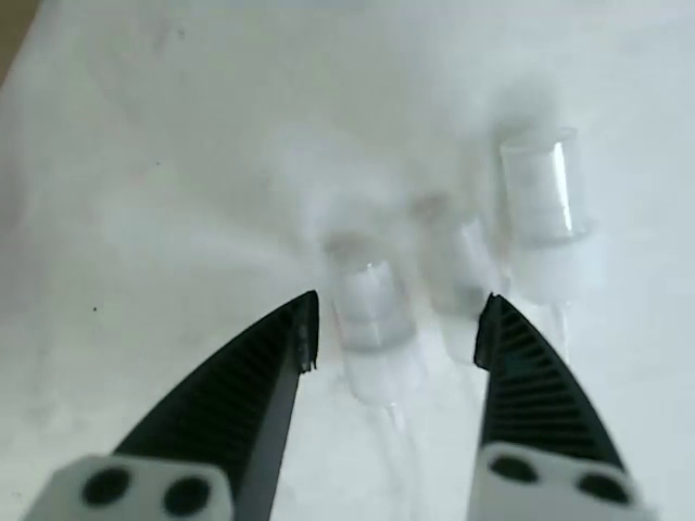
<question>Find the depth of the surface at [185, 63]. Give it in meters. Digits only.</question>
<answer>0.126</answer>
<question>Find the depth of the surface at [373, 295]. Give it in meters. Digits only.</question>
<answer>0.147</answer>
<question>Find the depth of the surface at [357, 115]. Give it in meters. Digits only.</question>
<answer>0.128</answer>
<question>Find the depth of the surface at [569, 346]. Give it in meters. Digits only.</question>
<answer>0.160</answer>
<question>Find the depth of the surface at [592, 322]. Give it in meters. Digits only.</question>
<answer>0.156</answer>
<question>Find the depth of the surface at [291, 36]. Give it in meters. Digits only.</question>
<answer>0.123</answer>
